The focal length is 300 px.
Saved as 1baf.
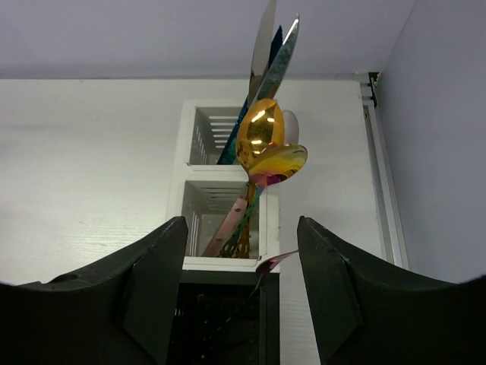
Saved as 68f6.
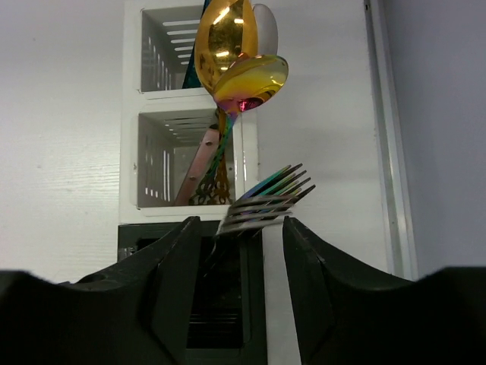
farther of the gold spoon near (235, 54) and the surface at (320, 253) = The gold spoon near (235, 54)
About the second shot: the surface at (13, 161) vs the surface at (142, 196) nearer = The surface at (142, 196)
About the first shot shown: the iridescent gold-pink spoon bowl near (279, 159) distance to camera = 232 millimetres
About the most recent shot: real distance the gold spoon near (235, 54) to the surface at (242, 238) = 126 millimetres
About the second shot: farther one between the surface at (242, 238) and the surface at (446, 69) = The surface at (446, 69)
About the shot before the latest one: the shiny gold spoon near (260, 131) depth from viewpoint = 268 millimetres
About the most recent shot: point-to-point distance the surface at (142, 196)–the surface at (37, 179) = 226 millimetres
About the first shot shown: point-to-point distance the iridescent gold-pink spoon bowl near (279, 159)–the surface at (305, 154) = 20 millimetres
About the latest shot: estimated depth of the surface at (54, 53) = 395 millimetres
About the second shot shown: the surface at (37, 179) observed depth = 369 millimetres
